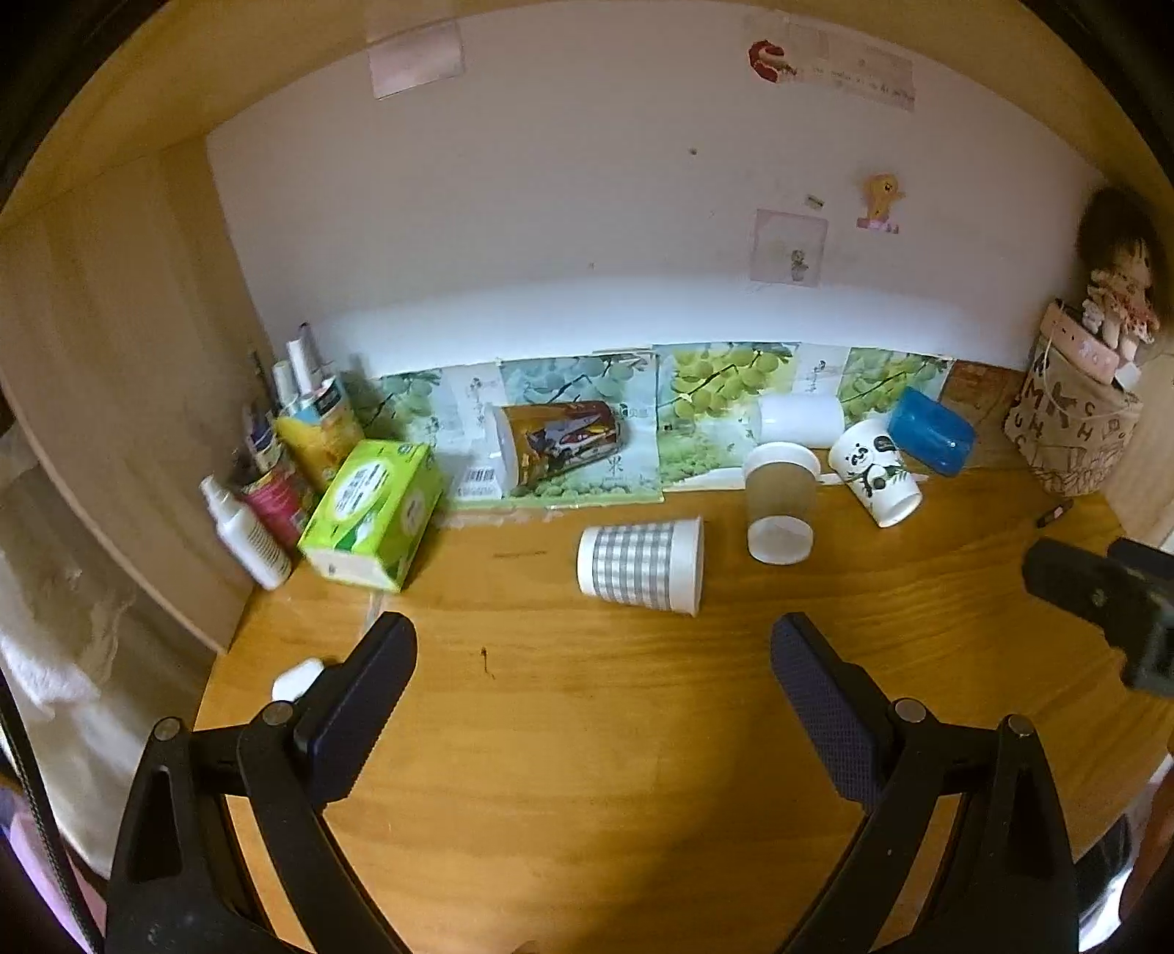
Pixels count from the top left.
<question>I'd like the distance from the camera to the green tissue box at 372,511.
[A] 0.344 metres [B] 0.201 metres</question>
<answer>A</answer>
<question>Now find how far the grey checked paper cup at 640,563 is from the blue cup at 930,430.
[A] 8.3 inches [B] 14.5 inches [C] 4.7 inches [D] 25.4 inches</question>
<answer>B</answer>
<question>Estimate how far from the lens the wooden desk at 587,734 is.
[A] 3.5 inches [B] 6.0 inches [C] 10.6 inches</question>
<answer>C</answer>
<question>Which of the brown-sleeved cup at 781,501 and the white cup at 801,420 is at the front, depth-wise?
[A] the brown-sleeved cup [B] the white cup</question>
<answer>A</answer>
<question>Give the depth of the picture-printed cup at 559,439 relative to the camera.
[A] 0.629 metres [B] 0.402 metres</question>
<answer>B</answer>
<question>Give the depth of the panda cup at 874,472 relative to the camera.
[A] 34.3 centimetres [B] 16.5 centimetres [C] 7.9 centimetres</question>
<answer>A</answer>
